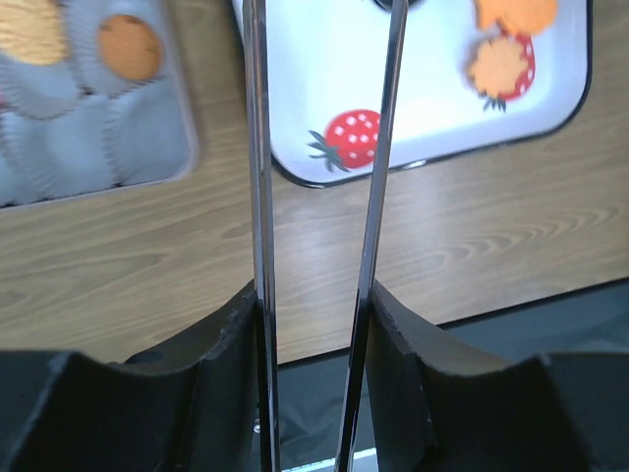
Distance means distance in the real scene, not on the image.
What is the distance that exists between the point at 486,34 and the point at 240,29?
18.7cm

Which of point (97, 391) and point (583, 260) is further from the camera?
point (583, 260)

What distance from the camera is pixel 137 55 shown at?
263 millimetres

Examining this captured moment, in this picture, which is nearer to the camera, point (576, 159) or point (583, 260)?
point (576, 159)

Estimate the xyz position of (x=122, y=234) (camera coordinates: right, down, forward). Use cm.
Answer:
(-15.9, -0.4, 31.1)

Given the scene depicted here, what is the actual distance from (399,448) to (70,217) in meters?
0.31

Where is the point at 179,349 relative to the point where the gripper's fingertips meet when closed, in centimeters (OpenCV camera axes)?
(-2.7, 0.5, -7.0)

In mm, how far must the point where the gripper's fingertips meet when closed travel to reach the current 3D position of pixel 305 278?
192

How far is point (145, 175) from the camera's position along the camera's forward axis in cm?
28.4

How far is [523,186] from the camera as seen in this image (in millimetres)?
338

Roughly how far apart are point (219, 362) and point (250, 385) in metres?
0.04

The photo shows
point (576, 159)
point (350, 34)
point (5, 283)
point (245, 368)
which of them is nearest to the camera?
point (245, 368)

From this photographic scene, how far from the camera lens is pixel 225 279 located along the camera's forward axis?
0.33 m

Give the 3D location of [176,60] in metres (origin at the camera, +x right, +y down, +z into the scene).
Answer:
(-0.103, -0.130, 0.277)

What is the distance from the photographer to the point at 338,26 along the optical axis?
11.08 inches

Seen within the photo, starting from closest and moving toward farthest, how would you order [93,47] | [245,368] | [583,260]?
[245,368] → [93,47] → [583,260]

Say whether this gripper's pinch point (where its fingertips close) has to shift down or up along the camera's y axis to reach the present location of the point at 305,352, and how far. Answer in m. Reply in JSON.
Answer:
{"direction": "down", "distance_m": 0.089}

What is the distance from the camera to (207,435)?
2.83 inches

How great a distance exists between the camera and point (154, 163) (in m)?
0.29

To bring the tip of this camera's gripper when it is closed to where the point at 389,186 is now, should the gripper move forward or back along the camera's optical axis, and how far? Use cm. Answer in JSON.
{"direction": "forward", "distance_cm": 17.5}

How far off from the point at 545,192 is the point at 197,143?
0.30 metres

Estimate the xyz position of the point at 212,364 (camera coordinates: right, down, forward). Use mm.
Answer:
(-20, 24, 74)

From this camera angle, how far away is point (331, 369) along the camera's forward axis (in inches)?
14.53

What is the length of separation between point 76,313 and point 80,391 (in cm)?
34.2

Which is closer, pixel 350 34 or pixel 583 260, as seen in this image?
pixel 350 34

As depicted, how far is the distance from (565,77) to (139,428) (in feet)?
1.22

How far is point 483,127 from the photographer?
1.026 feet
